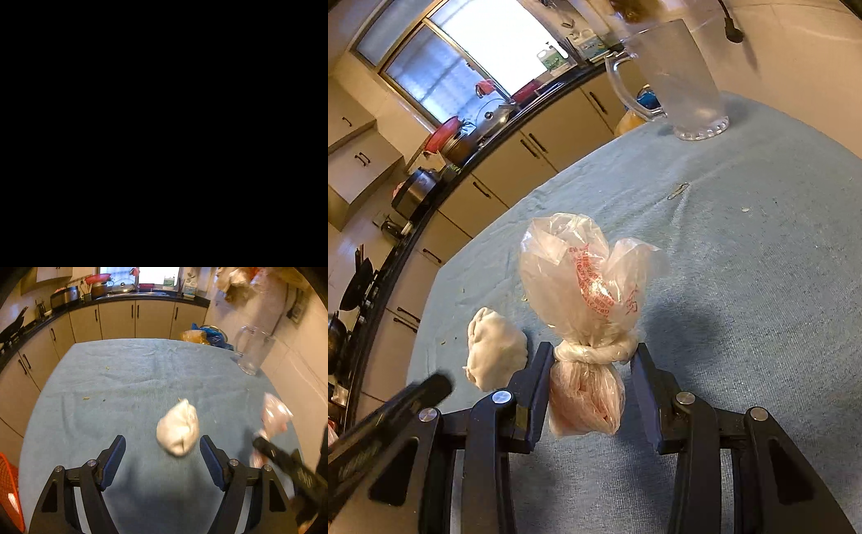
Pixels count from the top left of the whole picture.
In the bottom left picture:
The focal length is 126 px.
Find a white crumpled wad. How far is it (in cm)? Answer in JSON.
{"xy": [178, 427], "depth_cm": 14.5}
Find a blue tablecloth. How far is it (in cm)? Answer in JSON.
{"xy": [123, 374], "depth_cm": 24.8}
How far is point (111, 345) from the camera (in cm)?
31.7
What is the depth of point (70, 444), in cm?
14.7
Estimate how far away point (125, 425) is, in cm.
18.2
